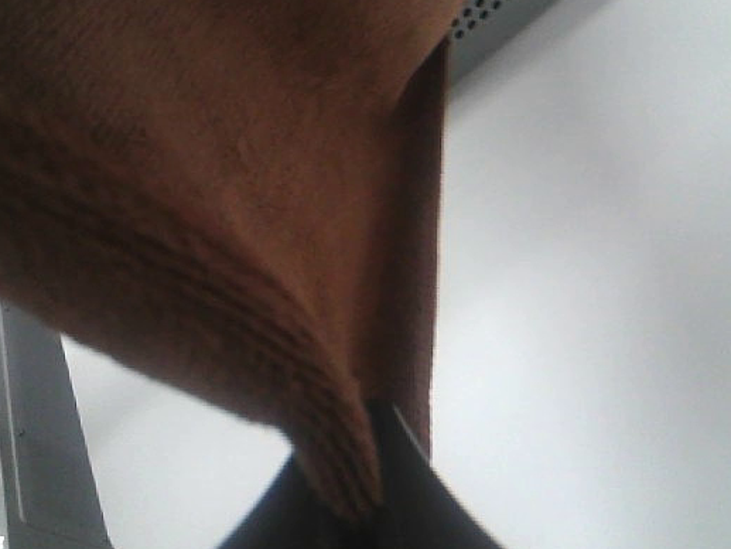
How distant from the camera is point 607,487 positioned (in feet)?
0.967

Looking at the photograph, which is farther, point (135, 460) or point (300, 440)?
point (135, 460)

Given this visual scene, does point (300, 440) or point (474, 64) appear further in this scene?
point (474, 64)

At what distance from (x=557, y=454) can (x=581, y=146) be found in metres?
0.175

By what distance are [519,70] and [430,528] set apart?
1.333ft

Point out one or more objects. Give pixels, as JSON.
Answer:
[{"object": "towel", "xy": [150, 170]}]

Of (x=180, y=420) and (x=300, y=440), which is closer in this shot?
(x=300, y=440)

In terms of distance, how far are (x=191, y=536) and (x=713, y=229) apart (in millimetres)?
305

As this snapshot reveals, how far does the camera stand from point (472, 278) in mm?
381

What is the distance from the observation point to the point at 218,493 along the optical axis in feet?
1.259

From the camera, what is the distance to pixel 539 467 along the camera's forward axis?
1.029 feet

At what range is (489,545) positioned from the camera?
0.077 metres

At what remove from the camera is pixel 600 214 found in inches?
14.51

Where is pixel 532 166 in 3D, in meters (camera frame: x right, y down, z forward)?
(0.094, -0.061, 0.404)

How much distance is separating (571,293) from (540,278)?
1.8cm

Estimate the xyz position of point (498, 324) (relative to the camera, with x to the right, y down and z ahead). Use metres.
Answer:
(0.067, 0.025, 0.361)

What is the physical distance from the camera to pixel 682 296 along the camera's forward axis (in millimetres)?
325

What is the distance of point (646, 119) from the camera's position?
387mm
